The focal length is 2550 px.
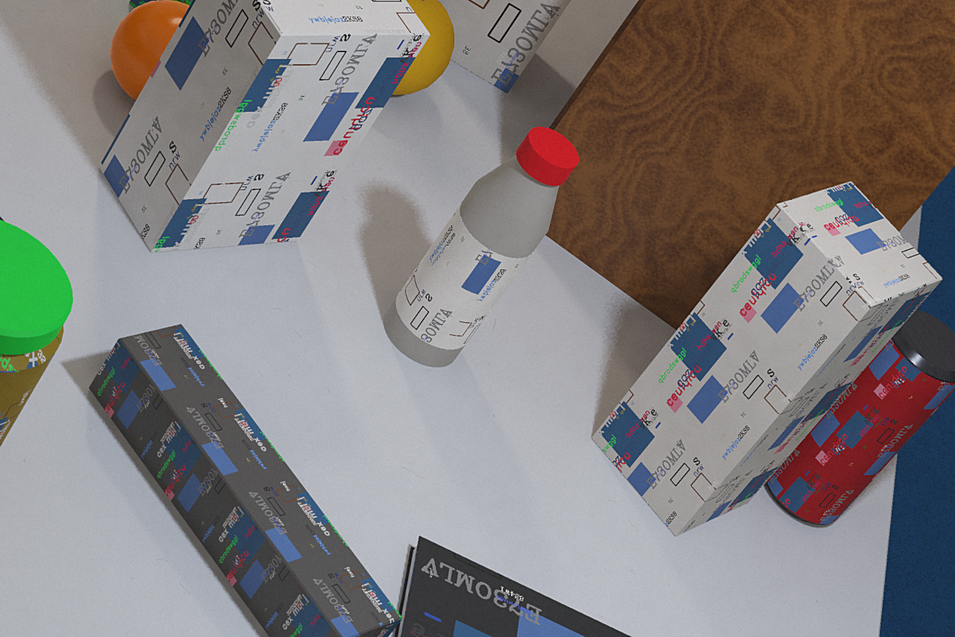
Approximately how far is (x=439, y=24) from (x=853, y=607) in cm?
41.7

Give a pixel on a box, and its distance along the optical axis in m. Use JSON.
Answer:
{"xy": [765, 355], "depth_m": 1.325}

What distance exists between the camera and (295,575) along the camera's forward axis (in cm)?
116.4

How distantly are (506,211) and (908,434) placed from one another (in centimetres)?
27.0

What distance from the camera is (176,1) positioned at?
1.405 metres

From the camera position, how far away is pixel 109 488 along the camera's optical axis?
47.16 inches

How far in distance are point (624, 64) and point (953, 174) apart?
2256 mm

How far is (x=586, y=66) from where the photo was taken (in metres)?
1.686

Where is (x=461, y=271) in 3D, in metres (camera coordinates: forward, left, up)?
(1.340, 0.008, 0.024)

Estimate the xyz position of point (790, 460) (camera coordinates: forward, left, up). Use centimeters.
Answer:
(144.1, -17.7, -8.0)

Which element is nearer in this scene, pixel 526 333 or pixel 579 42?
pixel 526 333

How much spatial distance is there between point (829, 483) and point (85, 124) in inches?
18.00

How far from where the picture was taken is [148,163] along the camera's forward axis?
132.7cm

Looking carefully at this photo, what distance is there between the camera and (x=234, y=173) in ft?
4.313

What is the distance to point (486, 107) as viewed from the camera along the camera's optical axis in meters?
1.590

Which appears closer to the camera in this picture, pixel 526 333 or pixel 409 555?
pixel 409 555

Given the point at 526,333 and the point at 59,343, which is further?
the point at 526,333

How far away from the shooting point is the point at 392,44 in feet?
4.261
